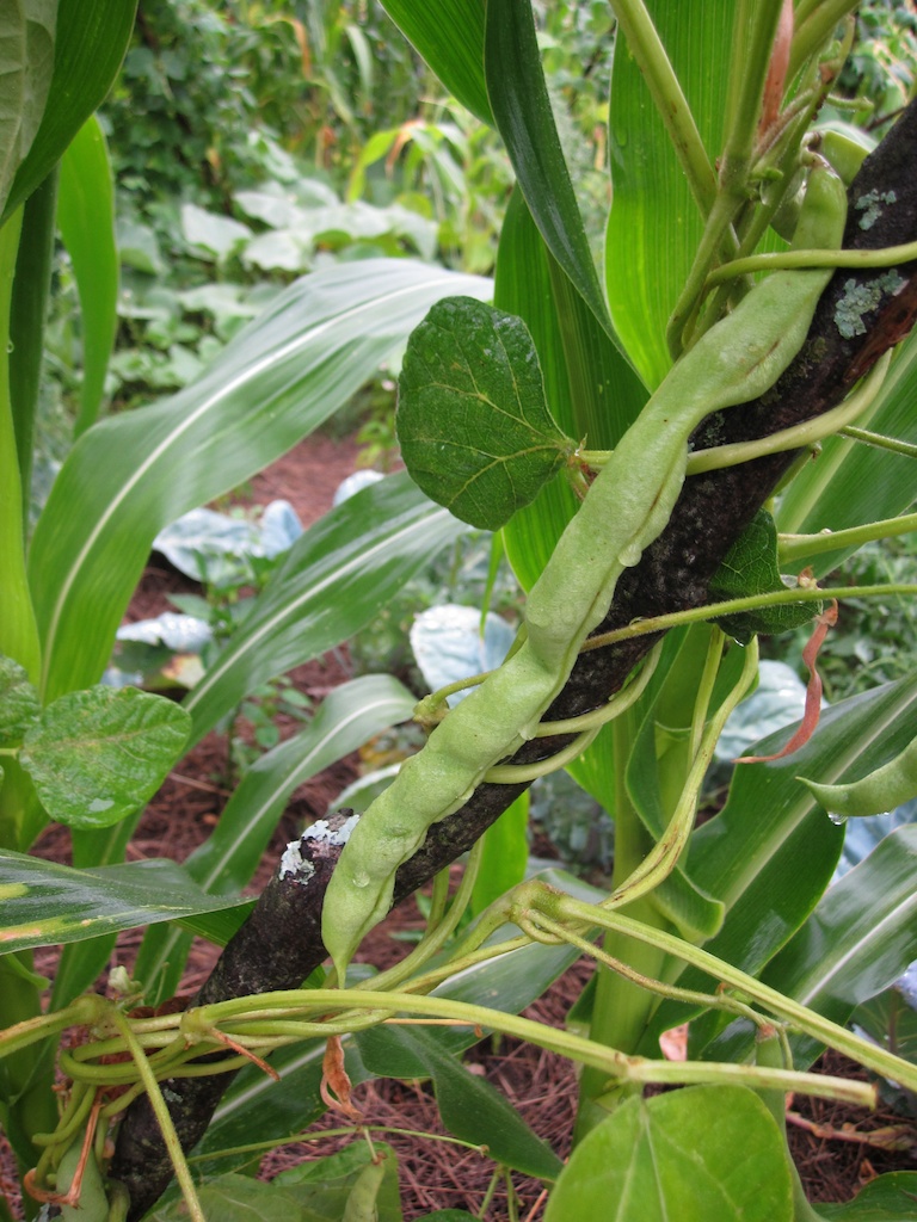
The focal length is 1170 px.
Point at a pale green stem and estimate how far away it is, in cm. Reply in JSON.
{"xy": [547, 1035], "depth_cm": 20.7}
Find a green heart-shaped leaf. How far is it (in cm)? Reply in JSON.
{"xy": [475, 412], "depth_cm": 24.2}
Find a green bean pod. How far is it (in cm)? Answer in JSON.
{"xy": [578, 574], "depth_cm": 21.7}
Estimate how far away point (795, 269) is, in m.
0.208
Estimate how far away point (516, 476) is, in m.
0.251
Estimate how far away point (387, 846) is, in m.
0.237
